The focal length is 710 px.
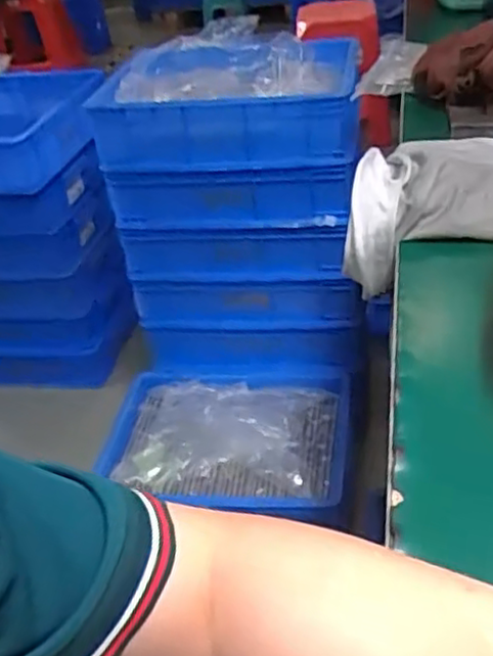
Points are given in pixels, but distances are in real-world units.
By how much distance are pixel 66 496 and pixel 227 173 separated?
0.77 m

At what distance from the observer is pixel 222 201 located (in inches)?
41.49

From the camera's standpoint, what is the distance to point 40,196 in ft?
4.13

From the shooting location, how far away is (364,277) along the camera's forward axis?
2.035 feet

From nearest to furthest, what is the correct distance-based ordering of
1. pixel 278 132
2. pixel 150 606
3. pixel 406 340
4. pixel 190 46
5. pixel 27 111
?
pixel 150 606
pixel 406 340
pixel 278 132
pixel 190 46
pixel 27 111

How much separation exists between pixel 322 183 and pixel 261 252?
159 millimetres

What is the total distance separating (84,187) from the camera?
1369 mm

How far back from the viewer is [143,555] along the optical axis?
302 mm

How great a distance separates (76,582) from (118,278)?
1.31 metres

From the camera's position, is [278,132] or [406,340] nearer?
[406,340]

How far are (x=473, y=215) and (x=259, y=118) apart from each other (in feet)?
1.55

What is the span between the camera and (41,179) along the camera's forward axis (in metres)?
1.25

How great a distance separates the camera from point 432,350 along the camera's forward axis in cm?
61.6

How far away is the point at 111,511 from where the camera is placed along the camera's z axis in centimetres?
30.5

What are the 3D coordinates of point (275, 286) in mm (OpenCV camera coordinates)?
(47, -67, 1138)

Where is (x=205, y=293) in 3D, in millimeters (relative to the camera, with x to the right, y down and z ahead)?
(-68, -57, 1175)

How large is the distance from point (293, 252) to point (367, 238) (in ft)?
1.67

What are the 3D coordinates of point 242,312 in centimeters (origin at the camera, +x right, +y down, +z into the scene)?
(-0.5, -2.7, 118.3)

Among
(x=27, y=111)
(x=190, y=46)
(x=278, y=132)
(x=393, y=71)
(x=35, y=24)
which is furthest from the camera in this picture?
(x=35, y=24)

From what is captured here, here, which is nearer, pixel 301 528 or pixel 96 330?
pixel 301 528

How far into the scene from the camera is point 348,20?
2.02 meters

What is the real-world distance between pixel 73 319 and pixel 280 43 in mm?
711

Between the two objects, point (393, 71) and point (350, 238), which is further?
point (393, 71)
